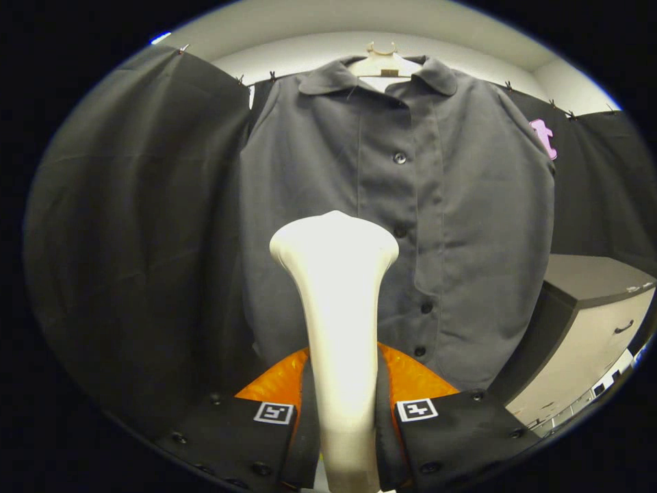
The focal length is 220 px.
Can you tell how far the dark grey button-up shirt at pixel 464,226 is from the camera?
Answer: It's 9.3 inches away.
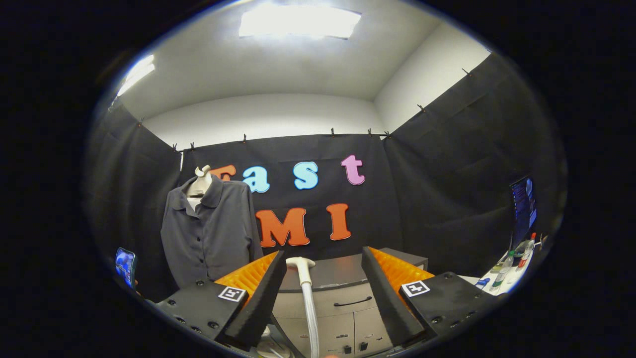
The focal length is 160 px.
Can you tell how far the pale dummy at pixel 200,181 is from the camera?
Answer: It's 22.3 inches away.
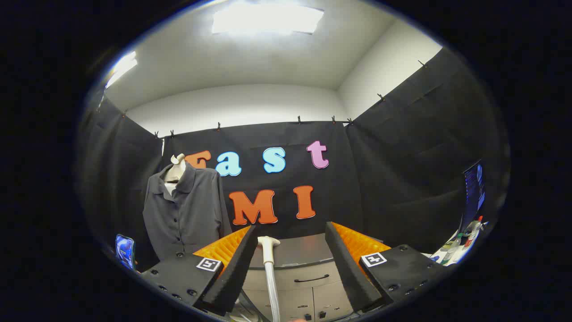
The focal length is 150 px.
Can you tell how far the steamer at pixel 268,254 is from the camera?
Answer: It's 15.6 inches away.
